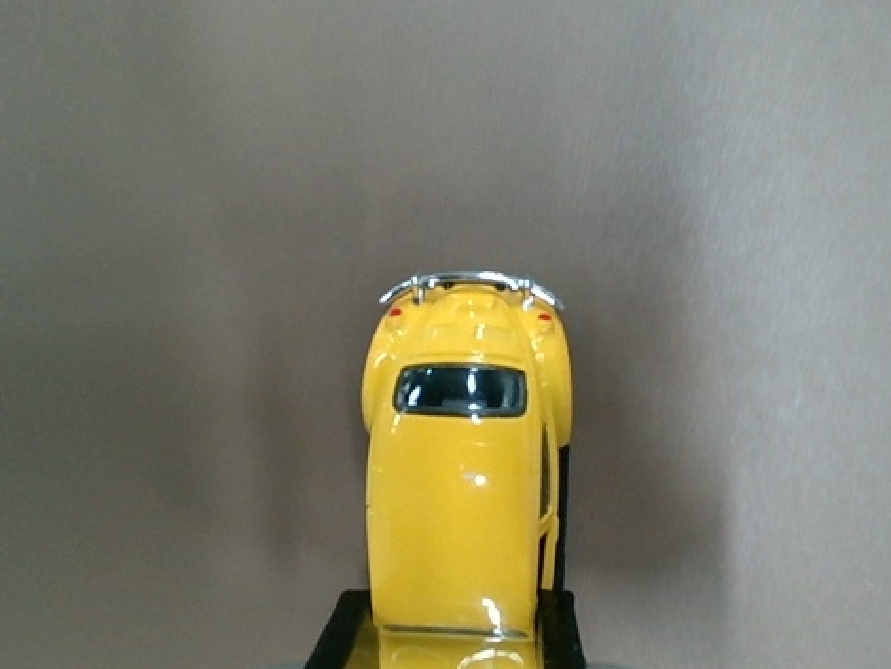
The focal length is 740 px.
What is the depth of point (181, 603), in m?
0.190
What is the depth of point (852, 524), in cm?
16.7
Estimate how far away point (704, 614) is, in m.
0.173
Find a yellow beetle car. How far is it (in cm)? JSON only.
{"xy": [467, 366], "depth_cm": 13.7}
